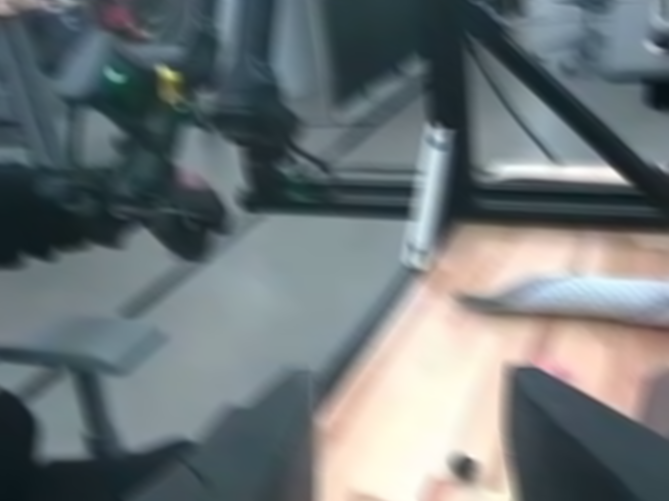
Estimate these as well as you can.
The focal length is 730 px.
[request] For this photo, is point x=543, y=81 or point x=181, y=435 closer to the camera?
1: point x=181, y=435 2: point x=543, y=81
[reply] 2
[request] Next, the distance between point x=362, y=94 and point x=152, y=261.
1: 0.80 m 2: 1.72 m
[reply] 2
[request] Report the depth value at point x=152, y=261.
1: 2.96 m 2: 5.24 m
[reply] 1
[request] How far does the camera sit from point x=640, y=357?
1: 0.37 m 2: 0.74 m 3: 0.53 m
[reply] 3
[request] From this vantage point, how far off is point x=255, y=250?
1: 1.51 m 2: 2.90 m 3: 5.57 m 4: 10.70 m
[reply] 2
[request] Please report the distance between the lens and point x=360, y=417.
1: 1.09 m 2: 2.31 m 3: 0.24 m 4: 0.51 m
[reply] 4
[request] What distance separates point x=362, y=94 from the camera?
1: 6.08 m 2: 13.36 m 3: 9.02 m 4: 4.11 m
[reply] 4
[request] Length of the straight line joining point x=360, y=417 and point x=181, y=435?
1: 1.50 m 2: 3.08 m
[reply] 1
